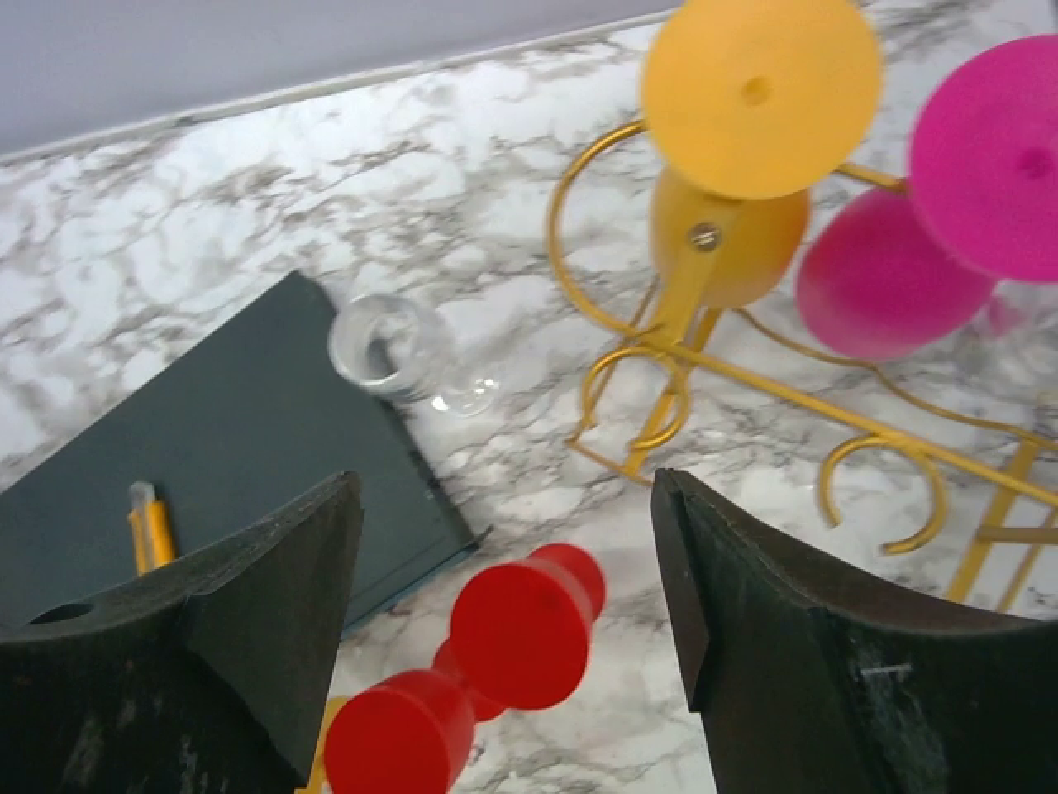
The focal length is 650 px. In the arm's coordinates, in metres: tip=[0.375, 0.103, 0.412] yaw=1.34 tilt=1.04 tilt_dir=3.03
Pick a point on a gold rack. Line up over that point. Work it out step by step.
Gold rack: at (670, 338)
Spot straight below the gripper: (627, 499)
Offset right in the picture ≈ 0.039 m
Offset up in the picture ≈ 0.048 m
Picture right, in the arm's axes = (cos(yaw), sin(yaw)) = (cos(1.34), sin(1.34)) = (0.229, 0.973)
Picture up, in the arm's axes = (-sin(yaw), cos(yaw)) = (-0.973, 0.229)
Move = offset right × picture right + offset up × picture up = 0.039 × (0.229, 0.973) + 0.048 × (-0.973, 0.229) = (-0.038, 0.049) m
New position = tip + move = (0.375, 0.103) + (-0.038, 0.049) = (0.337, 0.152) m
Length of the move = √((-0.038)² + 0.049²) = 0.062 m
Lined up to begin with (within 0.02 m)? 0.062 ≥ 0.02, so no
